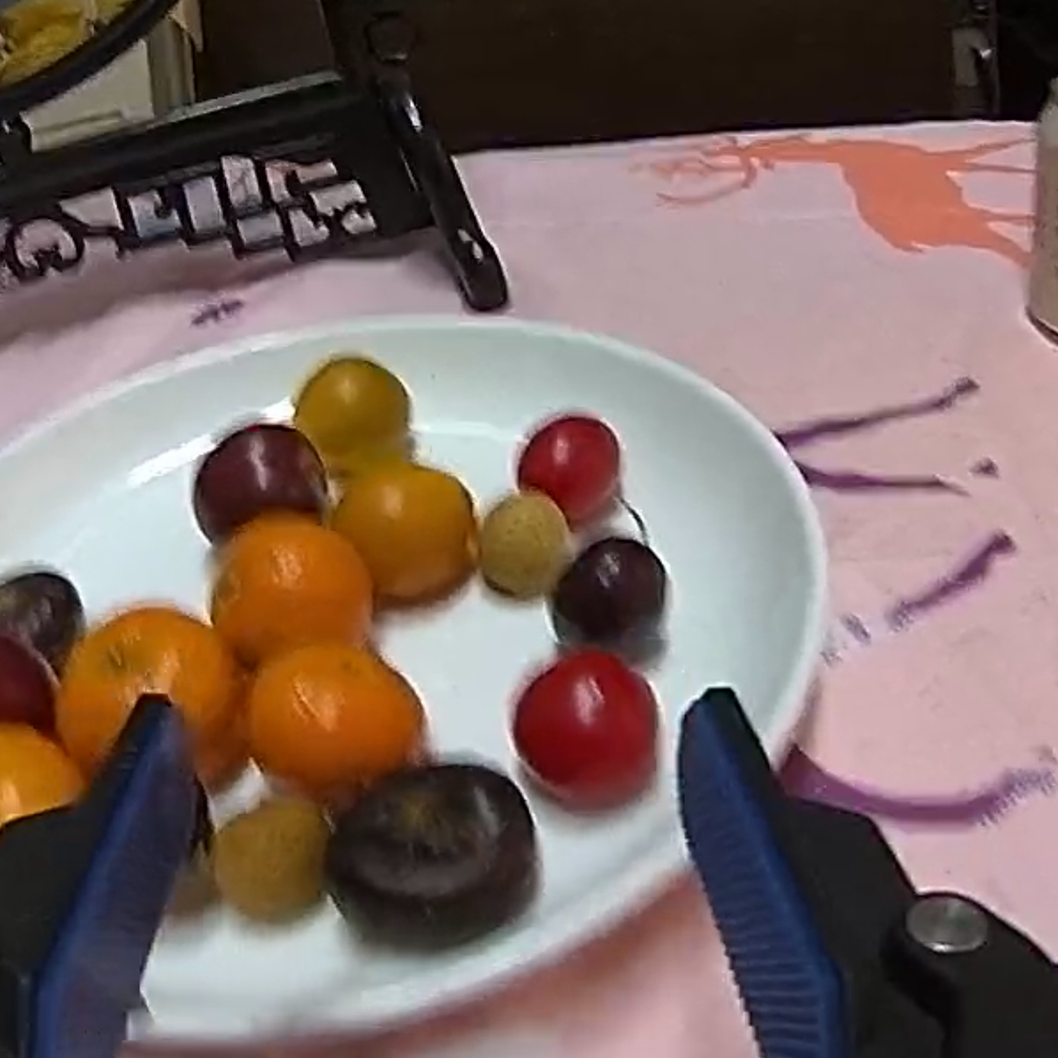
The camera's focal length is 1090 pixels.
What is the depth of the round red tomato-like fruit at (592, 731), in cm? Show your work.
Actual size ≈ 3.2 cm
Edges: (536, 675), (645, 784)
Size in pixels = √((645 − 536)² + (784 − 675)²) = 154 px
Distance = focal length × actual size ÷ size in pixels = 1090 × 3.2 ÷ 154 = 22.6 cm
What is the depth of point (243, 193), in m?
0.49
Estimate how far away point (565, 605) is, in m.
0.25
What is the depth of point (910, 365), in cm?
35.2
